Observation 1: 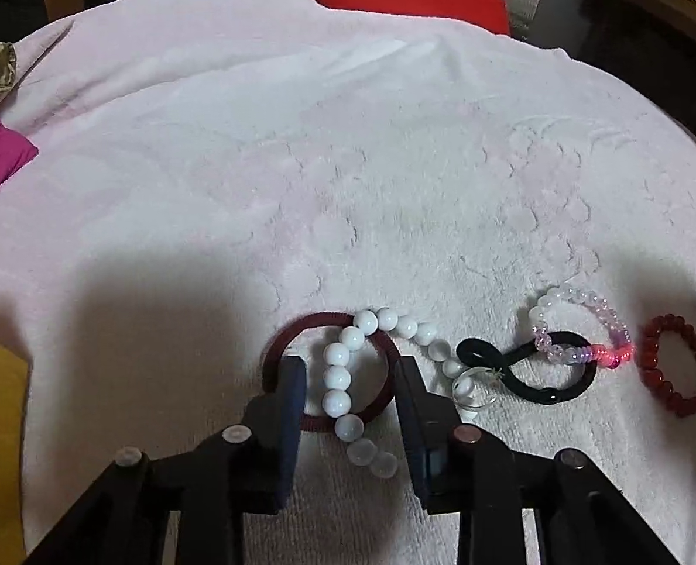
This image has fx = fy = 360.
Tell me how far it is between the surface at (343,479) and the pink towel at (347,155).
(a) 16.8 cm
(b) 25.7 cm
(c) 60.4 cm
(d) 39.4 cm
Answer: a
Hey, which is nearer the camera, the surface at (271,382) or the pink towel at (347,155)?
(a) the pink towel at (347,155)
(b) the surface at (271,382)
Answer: b
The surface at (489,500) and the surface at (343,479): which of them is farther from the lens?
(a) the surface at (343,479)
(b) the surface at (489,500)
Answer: a
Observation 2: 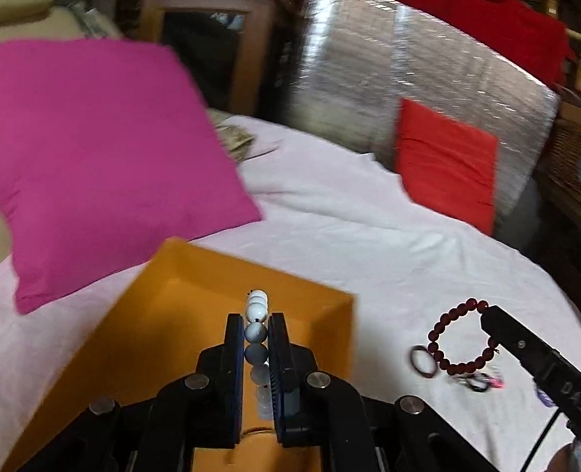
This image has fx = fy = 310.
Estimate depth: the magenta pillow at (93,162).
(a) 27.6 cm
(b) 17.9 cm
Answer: a
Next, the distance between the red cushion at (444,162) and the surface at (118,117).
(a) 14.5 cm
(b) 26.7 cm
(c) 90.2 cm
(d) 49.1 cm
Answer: c
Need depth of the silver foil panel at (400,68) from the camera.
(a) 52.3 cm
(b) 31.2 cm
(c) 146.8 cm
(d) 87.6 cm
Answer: d
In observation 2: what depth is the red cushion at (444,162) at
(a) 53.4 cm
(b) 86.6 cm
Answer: b
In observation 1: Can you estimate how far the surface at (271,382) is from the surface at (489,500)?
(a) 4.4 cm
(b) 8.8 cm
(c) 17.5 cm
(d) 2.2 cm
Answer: b
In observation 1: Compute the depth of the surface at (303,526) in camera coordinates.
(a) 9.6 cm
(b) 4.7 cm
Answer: a
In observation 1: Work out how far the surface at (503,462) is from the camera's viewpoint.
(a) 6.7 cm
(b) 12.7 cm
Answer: a
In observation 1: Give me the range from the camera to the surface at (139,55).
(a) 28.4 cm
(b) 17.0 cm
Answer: a
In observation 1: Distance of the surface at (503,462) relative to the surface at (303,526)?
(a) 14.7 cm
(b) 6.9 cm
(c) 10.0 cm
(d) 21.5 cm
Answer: b
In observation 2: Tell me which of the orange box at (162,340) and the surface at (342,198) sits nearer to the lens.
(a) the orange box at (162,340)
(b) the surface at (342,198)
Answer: a
